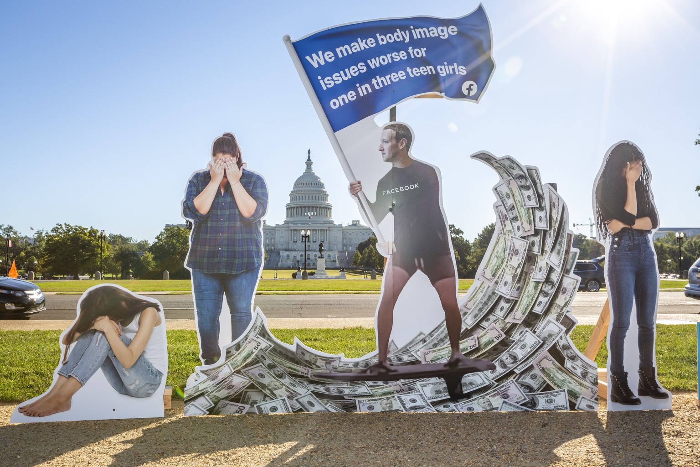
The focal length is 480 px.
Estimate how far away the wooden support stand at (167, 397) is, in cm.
523.8
